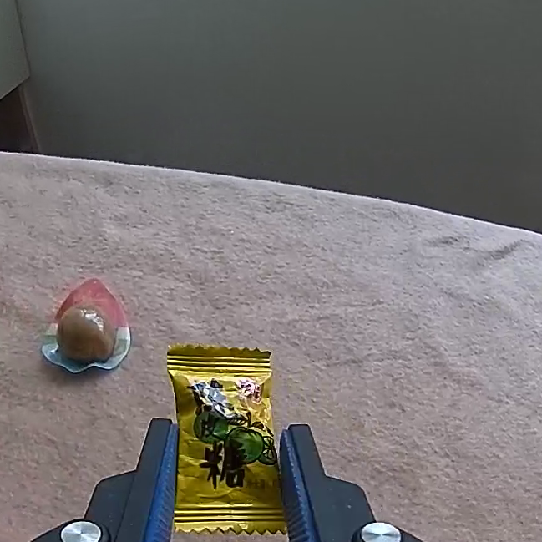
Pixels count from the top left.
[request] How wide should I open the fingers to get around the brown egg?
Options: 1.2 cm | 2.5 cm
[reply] 2.5 cm
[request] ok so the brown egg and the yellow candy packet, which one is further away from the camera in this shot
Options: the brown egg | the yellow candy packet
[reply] the brown egg
